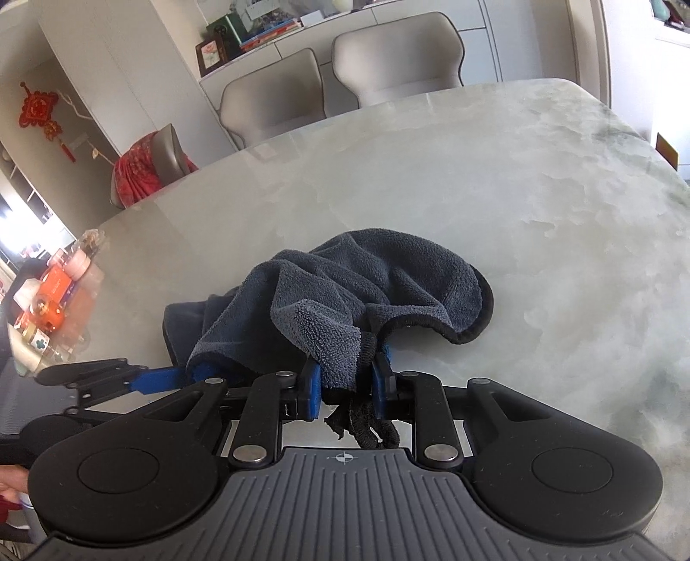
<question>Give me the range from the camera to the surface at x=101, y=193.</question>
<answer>235.5 cm.</answer>
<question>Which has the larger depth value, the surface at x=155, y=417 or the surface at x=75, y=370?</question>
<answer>The surface at x=75, y=370.</answer>
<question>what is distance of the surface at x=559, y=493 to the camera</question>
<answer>3.8 cm.</answer>
